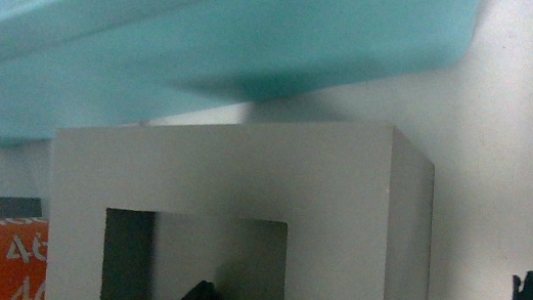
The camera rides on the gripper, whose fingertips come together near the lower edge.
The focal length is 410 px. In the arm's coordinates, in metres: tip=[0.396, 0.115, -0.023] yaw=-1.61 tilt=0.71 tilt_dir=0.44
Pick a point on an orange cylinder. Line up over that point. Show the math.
Orange cylinder: pixel (16, 240)
Spot straight below the gripper: (348, 285)
Error right in the image ≈ -0.131 m
Error up in the image ≈ 0.008 m
Image right, in the arm's axes = (cos(yaw), sin(yaw)) = (cos(-1.61), sin(-1.61)) = (-0.039, -0.999)
Image up, in the arm's axes = (-sin(yaw), cos(yaw)) = (0.999, -0.039)
Move = error right × image right + error up × image up = -0.131 × (-0.039, -0.999) + 0.008 × (0.999, -0.039) = (0.013, 0.131) m
Target = tip + move = (0.396, 0.115) + (0.013, 0.131) = (0.409, 0.246) m
Length of the move = √(0.013² + 0.131²) = 0.132 m
Lined up to begin with (within 0.02 m)? 0.132 ≥ 0.02, so no
